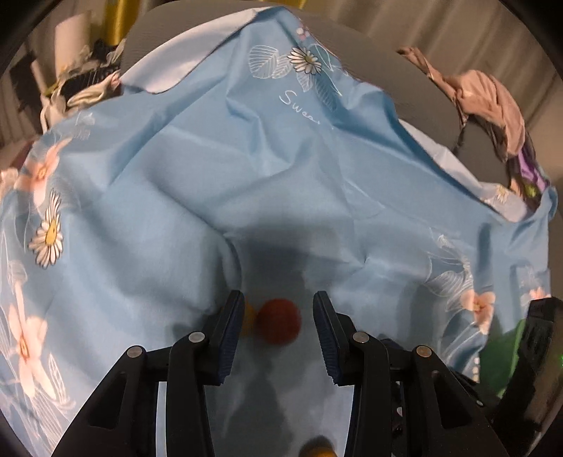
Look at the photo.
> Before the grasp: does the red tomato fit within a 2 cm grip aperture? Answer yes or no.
no
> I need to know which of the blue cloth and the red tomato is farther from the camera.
blue cloth
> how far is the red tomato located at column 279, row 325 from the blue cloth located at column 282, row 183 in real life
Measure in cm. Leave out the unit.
11.7
